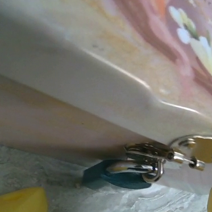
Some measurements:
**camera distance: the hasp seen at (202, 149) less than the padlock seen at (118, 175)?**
yes

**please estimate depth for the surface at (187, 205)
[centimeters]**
It's about 15.8 cm away.

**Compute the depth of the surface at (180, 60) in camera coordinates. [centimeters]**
The depth is 5.5 cm.

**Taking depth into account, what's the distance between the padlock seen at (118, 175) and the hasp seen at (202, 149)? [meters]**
roughly 0.039 m

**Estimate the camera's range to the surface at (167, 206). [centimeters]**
Maybe 14.7 cm.

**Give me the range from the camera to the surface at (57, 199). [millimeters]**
Its depth is about 110 mm.

